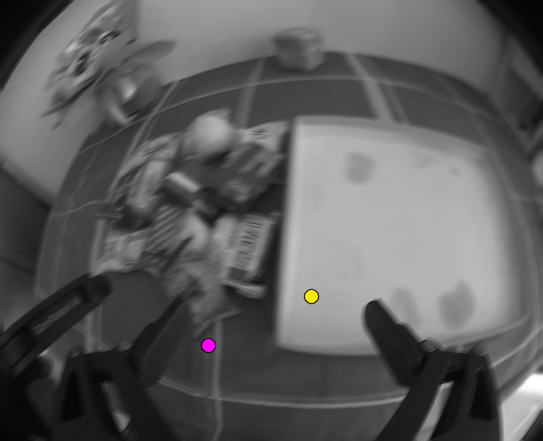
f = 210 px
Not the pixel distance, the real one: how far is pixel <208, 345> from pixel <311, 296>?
9.4 centimeters

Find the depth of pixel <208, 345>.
15.0 centimeters

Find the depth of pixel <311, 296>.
15.9 centimeters

